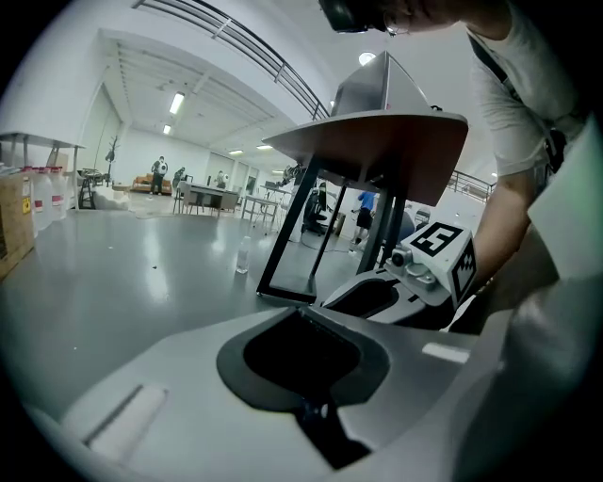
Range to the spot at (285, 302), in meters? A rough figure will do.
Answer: Its depth is about 0.73 m.
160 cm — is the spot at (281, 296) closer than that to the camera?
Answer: Yes
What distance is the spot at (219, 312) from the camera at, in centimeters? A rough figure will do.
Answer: Close to 53 cm.
